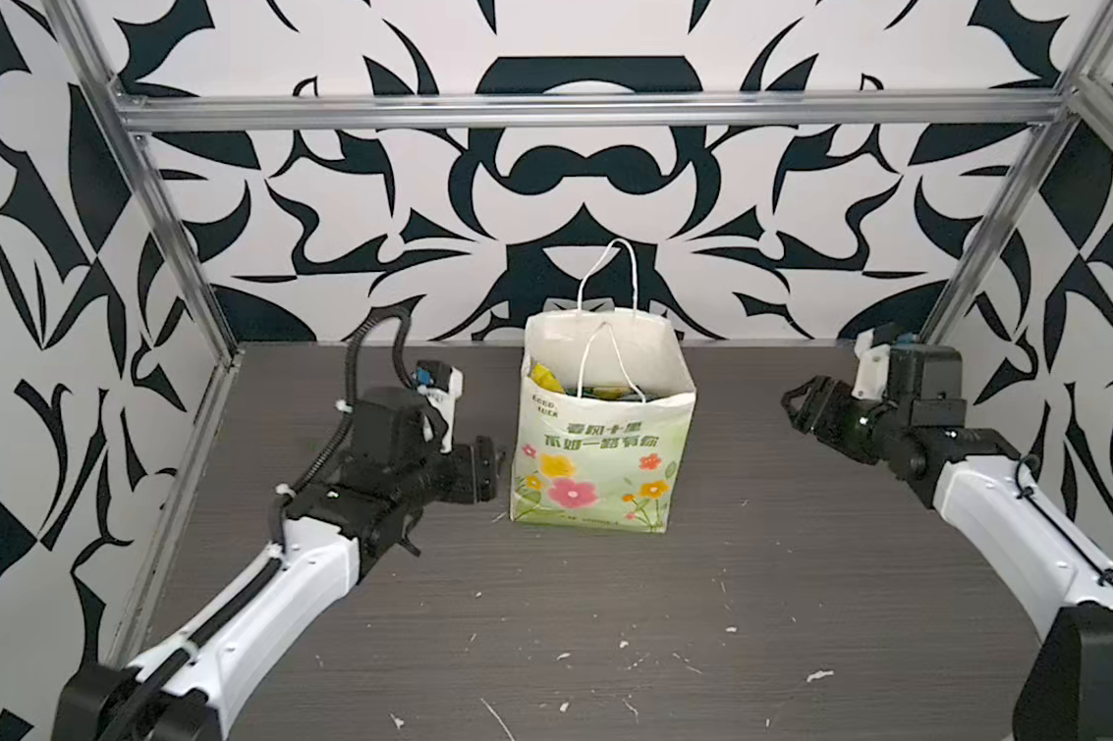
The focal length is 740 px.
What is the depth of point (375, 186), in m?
1.06
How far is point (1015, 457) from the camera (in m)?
0.62
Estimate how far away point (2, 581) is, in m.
0.78
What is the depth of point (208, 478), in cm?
108.7
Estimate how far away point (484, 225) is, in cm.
111.8
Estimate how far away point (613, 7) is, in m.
0.87
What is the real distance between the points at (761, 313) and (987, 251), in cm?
33.4
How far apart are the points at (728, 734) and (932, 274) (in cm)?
78.3
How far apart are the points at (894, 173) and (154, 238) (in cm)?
106.3
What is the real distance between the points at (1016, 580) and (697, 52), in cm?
69.7
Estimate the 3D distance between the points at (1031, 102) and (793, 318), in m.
0.44
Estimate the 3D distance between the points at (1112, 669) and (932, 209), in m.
0.83
